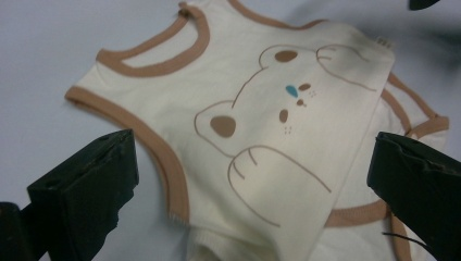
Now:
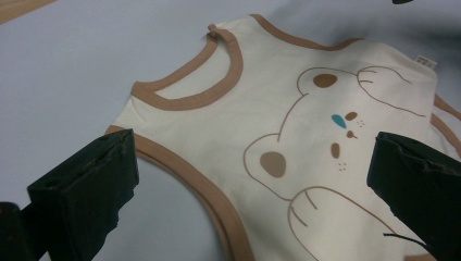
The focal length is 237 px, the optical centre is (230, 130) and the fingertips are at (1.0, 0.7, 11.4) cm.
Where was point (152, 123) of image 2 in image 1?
[114, 87]
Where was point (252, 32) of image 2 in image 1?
[222, 10]
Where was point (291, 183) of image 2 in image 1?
[237, 142]
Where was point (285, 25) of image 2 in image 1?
[255, 6]
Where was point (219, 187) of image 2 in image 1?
[167, 143]
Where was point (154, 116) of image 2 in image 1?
[117, 82]
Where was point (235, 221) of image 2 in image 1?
[177, 171]
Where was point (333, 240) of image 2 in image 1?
[267, 191]
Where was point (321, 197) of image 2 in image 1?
[262, 155]
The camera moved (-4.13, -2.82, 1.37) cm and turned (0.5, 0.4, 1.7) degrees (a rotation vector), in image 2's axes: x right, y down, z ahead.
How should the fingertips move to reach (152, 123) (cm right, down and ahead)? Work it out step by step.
Match in image 1: (114, 87)
Lens distortion: small
Without the rotation = (114, 87) rotated by (-0.5, -0.4, -1.7) degrees = (111, 92)
Disparity in x = 111 − 152 = -41 px
Pixels from centre = 111 − 230 = -119 px
Depth = (focal length × move right − pixels from centre × move ahead) / disparity = (237 × (-4.13) − (-119) × 1.37) / (-41) = (-978.81 − (-163.03)) / (-41) = -815.78 / (-41) = 19.9 cm
Right of the camera = (x − centre x) × depth / focal length = (152 − 230) × 19.9 / 237 = -6.5 cm
Down from the camera = (y − centre y) × depth / focal length = (123 − 130) × 19.9 / 237 = -0.6 cm
Offset = (right, down, depth) − fingertips = (-6.5, -0.6, 19.9) − (1.0, 0.7, 11.4) = (-7.5, -1.3, 8.5) cm
Would the fingertips close on that exact spot? no
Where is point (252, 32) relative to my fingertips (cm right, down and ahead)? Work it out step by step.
Match in image 1: (222, 10)
Lens distortion: small
Without the rotation = (222, 10) rotated by (-0.5, -0.4, -1.7) degrees = (217, 13)
Disparity in x = 217 − 252 = -35 px
Pixels from centre = 217 − 230 = -13 px
Depth = (focal length × move right − pixels from centre × move ahead) / disparity = (237 × (-4.13) − (-13) × 1.37) / (-35) = (-978.81 − (-17.81)) / (-35) = -961 / (-35) = 27.5 cm
Right of the camera = (x − centre x) × depth / focal length = (252 − 230) × 27.5 / 237 = 2.6 cm
Down from the camera = (y − centre y) × depth / focal length = (32 − 130) × 27.5 / 237 = -11.4 cm
Offset = (right, down, depth) − fingertips = (2.6, -11.4, 27.5) − (1.0, 0.7, 11.4) = (1.6, -12.1, 16.1) cm
Would the fingertips close on that exact spot? no
